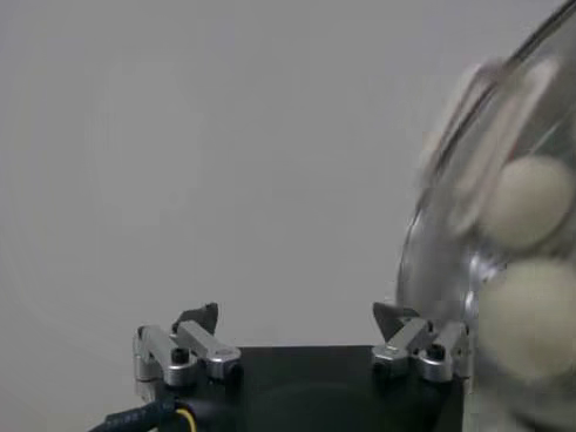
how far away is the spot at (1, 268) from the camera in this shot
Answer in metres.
~0.562 m
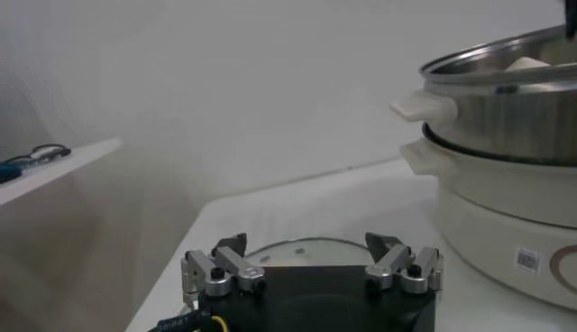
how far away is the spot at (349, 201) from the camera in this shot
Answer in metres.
~0.553 m
